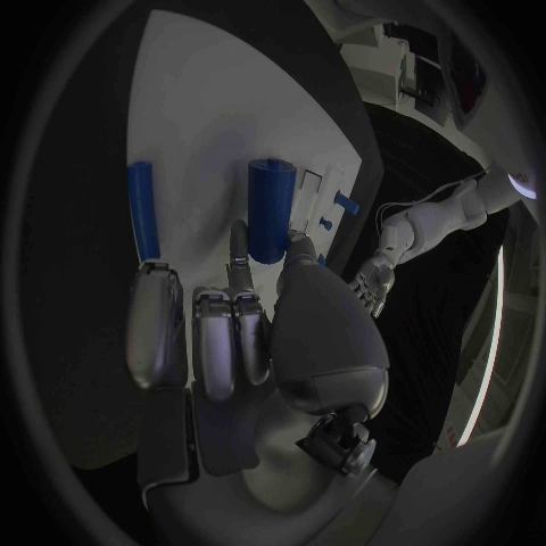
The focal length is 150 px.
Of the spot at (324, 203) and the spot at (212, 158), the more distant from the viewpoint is the spot at (324, 203).
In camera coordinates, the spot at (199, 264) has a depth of 13 centimeters.
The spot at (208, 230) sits 12 centimeters from the camera.
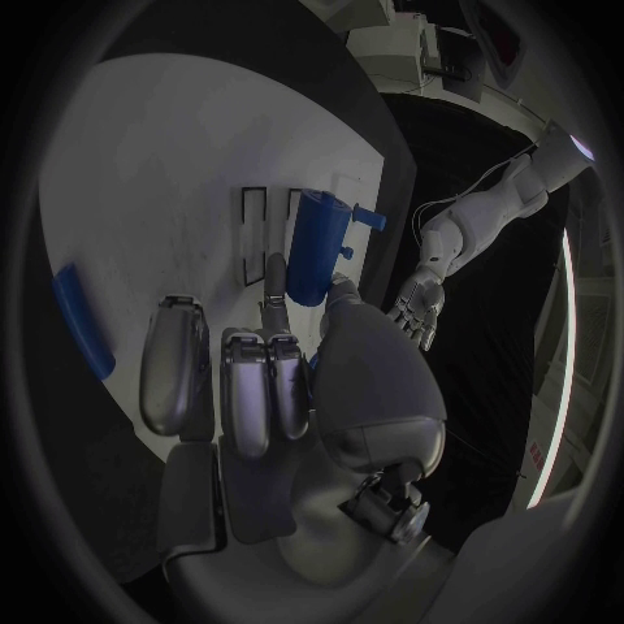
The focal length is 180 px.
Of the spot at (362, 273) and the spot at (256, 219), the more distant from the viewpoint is the spot at (362, 273).
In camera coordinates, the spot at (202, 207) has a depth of 9 centimeters.
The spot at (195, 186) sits 8 centimeters from the camera.
